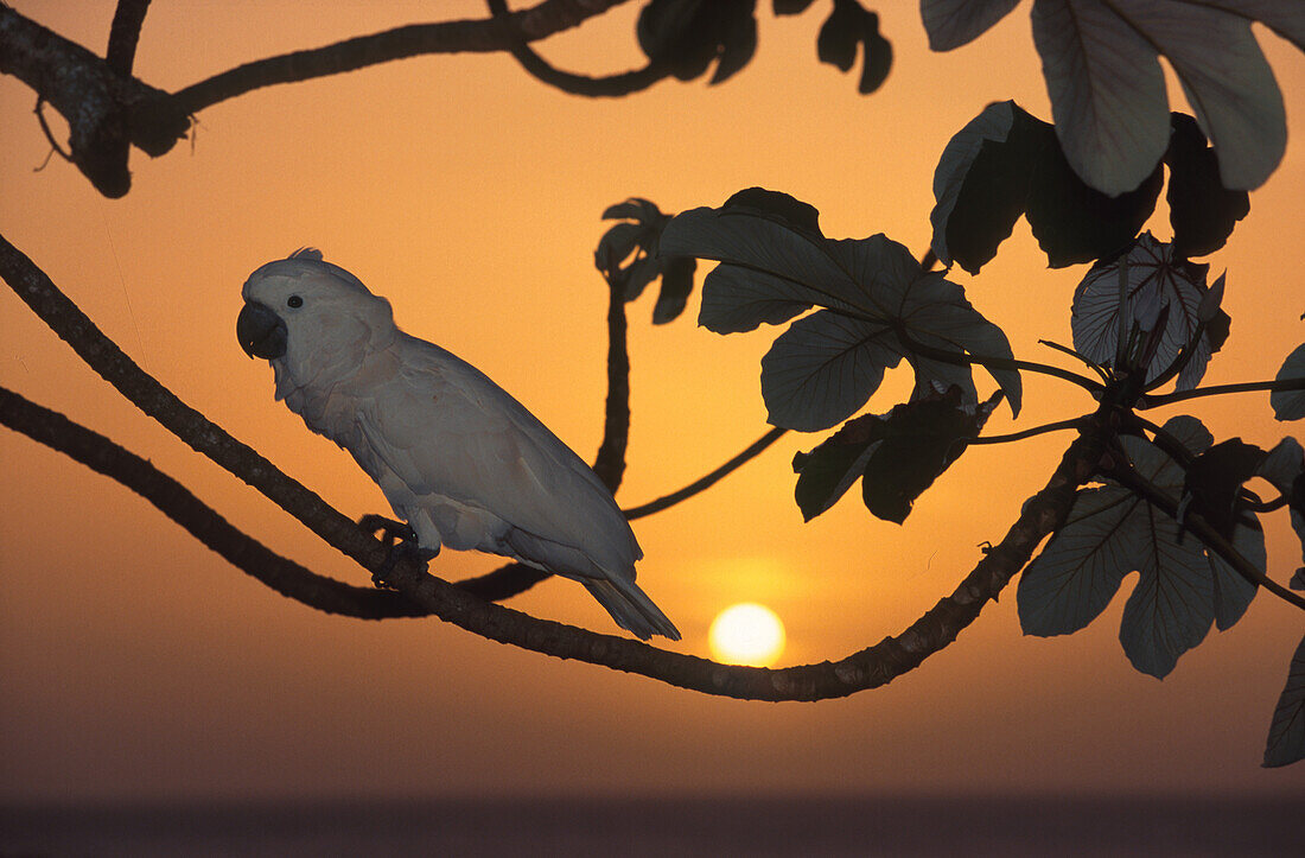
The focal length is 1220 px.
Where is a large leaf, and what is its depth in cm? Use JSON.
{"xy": [847, 319], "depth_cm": 99.8}
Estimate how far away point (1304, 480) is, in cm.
87.0
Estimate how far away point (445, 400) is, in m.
1.12
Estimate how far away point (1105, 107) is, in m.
0.77
